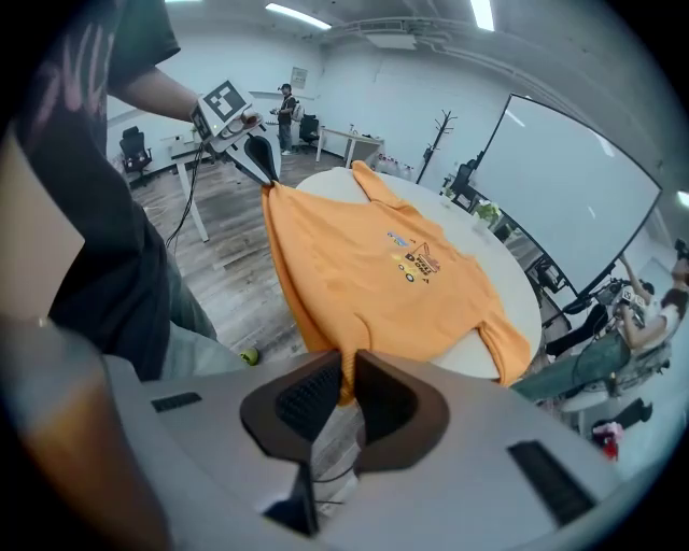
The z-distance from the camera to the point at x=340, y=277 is 0.25 metres.
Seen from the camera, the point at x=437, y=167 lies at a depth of 2.47 metres.
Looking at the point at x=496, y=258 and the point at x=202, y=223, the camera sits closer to the point at x=496, y=258.
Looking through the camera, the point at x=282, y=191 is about 0.26 metres away.
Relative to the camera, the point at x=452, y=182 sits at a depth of 2.26 metres.
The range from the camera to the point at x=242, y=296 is 0.93 metres.
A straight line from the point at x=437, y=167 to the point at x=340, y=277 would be 3.36 metres long.
